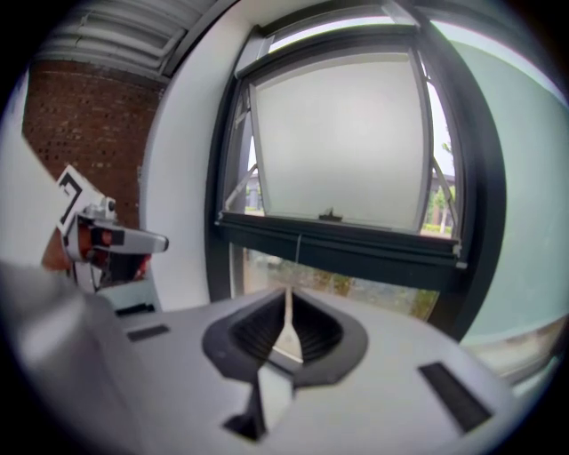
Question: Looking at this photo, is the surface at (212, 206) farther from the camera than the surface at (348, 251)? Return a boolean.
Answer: True

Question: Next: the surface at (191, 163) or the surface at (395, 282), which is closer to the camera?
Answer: The surface at (395, 282).

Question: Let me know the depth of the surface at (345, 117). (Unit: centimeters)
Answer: ~44 cm.

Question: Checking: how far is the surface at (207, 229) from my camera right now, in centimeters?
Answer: ~55 cm.

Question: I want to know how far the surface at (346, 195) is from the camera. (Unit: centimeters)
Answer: ~57 cm.

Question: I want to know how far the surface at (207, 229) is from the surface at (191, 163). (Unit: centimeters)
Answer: ~29 cm.

